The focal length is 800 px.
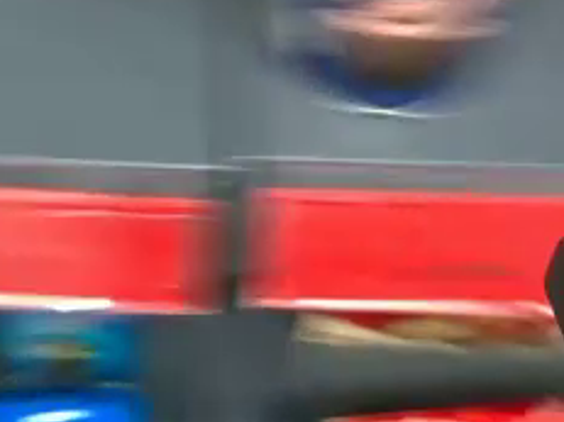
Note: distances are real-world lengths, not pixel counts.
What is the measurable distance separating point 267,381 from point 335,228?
382mm

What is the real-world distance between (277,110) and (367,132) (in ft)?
0.096

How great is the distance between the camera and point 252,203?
0.244 metres

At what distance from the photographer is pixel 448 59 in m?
0.249

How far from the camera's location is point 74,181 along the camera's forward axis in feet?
0.791

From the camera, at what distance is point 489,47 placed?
11.09 inches

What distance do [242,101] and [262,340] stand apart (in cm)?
38.9

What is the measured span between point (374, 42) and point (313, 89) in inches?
1.22

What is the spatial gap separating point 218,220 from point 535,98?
0.110 meters

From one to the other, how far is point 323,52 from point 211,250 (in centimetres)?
6.9

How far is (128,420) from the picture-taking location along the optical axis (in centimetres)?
45.2

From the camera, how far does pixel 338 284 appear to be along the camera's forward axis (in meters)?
0.250

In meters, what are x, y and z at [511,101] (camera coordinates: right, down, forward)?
(0.072, -0.034, 0.268)

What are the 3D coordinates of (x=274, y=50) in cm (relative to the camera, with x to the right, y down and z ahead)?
(-0.3, -5.4, 27.6)

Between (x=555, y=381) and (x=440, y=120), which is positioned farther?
(x=555, y=381)

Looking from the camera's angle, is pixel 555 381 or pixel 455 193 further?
pixel 555 381

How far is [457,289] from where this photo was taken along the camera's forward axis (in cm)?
25.4

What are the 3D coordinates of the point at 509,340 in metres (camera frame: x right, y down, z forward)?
(0.176, 0.102, 0.639)

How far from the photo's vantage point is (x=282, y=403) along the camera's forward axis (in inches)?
23.47

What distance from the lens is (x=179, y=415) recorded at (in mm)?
579
